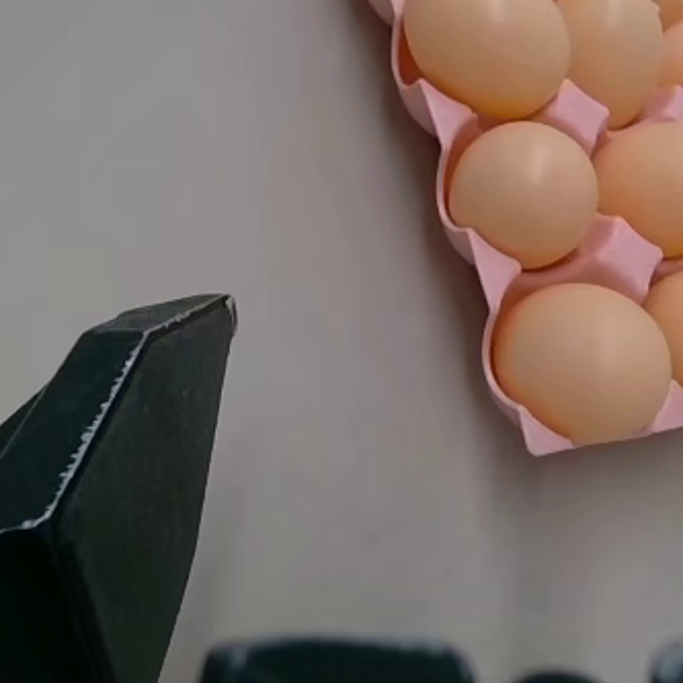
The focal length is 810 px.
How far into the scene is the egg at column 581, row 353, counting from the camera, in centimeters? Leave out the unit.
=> 19
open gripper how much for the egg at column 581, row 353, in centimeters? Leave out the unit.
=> 4
